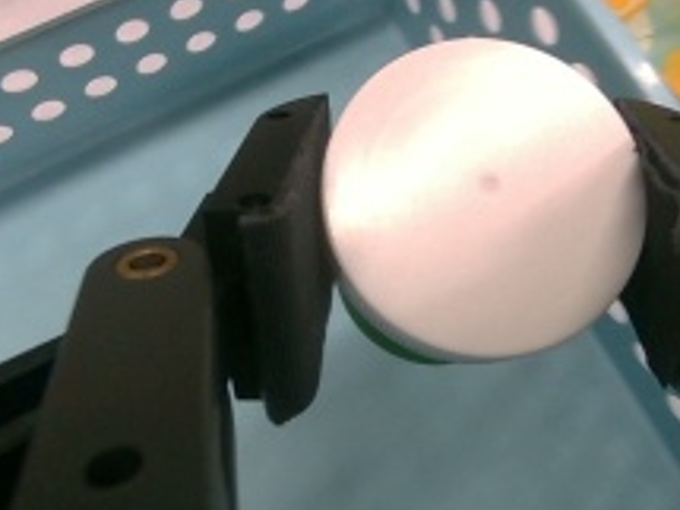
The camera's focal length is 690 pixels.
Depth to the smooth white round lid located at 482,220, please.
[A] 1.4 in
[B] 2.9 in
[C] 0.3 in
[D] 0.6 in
[B]
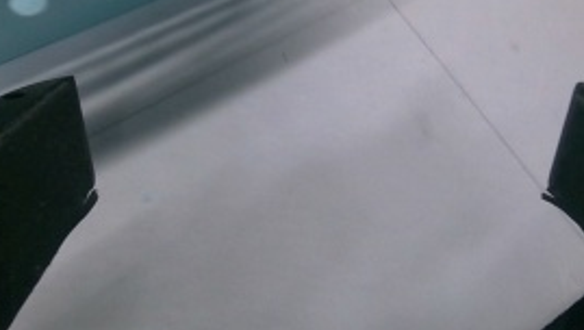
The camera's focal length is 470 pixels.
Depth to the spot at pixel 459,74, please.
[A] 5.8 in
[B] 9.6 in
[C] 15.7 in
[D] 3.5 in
[A]
